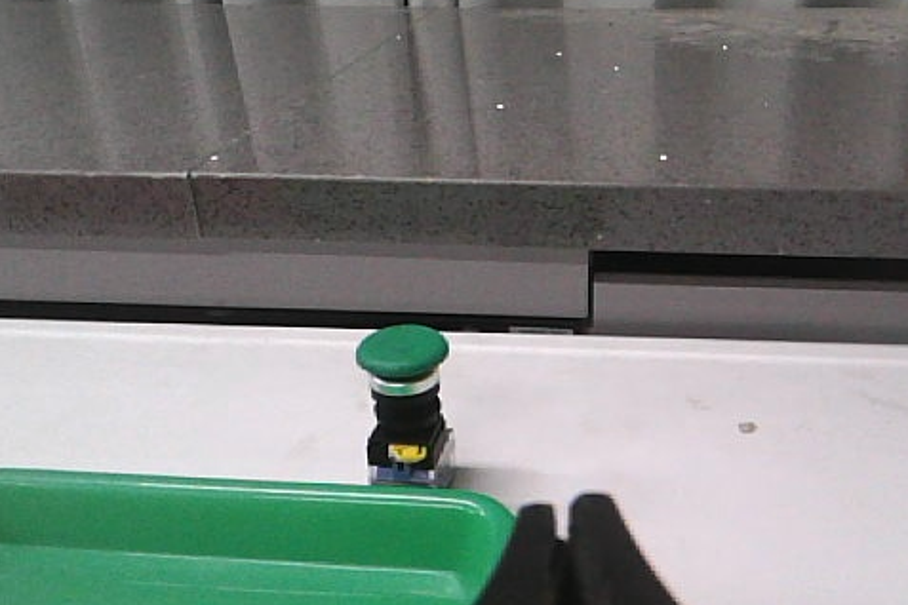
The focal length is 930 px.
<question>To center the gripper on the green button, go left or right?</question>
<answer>From what I can see, left.</answer>
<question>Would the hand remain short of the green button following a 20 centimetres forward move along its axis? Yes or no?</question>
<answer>yes</answer>
